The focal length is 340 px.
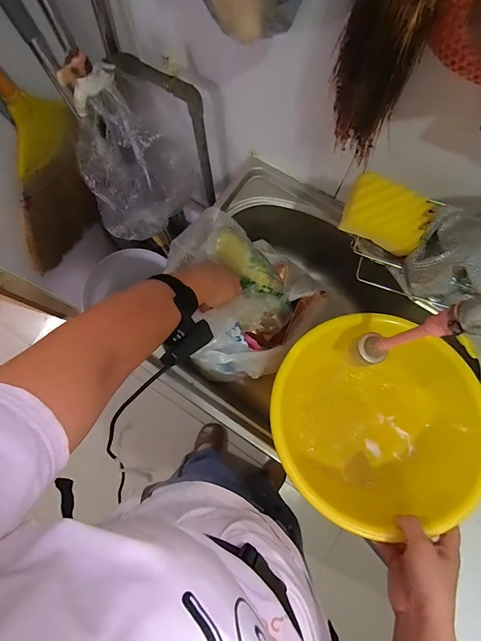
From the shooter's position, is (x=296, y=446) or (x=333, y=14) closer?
(x=333, y=14)

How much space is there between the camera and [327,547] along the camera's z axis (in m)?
1.21

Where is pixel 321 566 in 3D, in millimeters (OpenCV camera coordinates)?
(286, 870, 1195)

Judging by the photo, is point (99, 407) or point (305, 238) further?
point (305, 238)

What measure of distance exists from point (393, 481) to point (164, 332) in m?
0.40

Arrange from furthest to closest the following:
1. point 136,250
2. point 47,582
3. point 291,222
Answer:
1. point 136,250
2. point 291,222
3. point 47,582

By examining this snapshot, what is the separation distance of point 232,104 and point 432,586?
2.258 feet

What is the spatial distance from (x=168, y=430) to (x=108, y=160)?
863mm

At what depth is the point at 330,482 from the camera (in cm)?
50.8

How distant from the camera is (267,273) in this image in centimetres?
58.4

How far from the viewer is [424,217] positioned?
415 millimetres

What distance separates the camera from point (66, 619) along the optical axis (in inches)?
6.35

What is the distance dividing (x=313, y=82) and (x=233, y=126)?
21.0cm

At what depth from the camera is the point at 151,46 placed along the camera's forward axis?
0.54 metres

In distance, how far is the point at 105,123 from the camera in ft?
1.95

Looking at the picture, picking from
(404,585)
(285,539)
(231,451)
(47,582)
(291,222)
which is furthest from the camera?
(231,451)

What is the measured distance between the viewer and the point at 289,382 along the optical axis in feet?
1.75

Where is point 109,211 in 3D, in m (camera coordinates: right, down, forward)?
(-0.271, -0.226, 0.702)

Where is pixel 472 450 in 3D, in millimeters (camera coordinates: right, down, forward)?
(293, 164, 427)

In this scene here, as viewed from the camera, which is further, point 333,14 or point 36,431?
point 333,14

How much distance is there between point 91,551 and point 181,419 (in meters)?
1.05

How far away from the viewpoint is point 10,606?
15.5 centimetres

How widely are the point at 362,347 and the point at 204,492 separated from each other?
284mm
